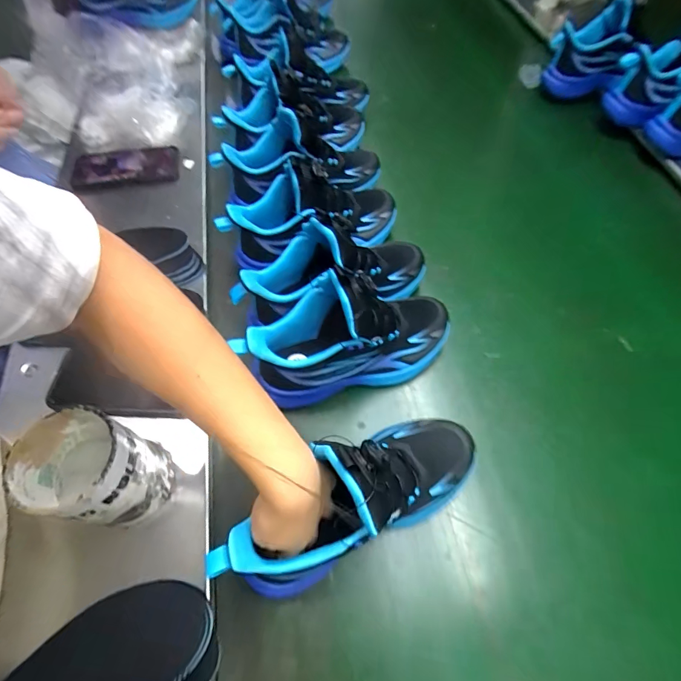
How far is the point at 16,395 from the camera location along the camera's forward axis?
0.525 metres

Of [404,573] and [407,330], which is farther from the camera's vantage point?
[407,330]

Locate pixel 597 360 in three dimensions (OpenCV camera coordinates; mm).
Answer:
(333, 26, 507)

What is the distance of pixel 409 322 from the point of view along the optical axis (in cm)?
46.9

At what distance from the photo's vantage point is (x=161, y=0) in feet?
2.567

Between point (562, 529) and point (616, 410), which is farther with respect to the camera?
point (616, 410)

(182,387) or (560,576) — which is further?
(560,576)

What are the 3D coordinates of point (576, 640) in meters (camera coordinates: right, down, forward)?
(0.218, 0.276, 0.361)

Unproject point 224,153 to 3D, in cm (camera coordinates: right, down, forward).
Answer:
(-16.2, -26.0, 54.4)

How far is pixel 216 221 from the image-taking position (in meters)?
0.485

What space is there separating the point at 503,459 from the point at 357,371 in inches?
7.71

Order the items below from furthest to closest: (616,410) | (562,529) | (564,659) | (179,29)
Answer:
(179,29), (616,410), (562,529), (564,659)

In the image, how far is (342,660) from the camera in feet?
1.164

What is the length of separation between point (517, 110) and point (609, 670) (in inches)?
44.47

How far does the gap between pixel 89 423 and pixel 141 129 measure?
59.5cm

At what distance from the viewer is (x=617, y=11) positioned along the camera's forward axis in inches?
30.82

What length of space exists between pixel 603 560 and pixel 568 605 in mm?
62

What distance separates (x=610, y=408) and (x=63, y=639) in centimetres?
58.3

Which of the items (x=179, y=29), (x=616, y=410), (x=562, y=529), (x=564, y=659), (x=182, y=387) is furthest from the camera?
(x=179, y=29)

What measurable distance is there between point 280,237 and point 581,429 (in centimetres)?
43.5

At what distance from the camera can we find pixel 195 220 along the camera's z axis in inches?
24.08

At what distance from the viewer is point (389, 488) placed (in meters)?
0.331

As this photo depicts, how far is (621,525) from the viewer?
16.35 inches
